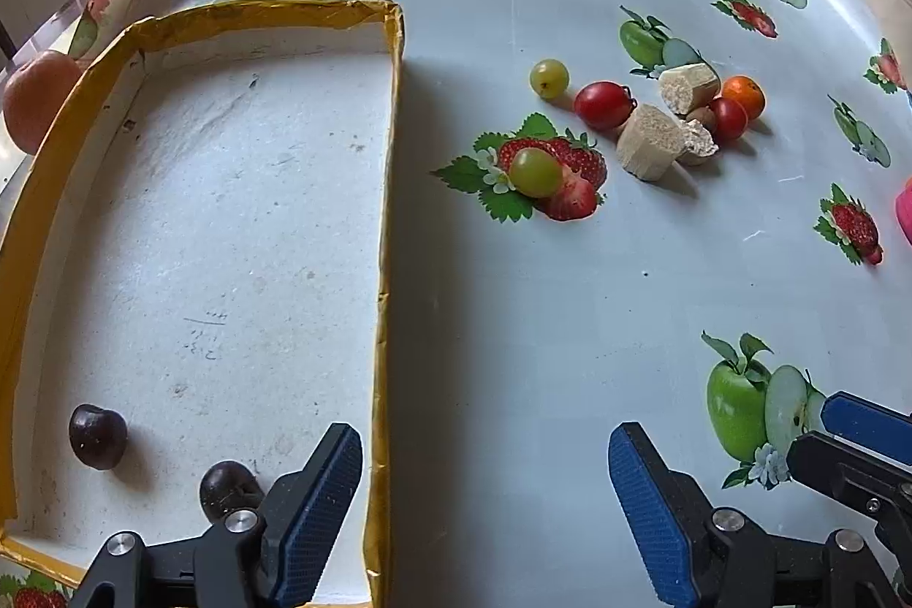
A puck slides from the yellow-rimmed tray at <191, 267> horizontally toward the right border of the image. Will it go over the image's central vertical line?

Yes

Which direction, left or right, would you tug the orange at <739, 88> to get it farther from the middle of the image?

Right

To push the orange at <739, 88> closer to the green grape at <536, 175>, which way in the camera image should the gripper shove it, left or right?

Left

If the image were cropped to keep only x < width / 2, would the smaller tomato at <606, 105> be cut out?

Yes

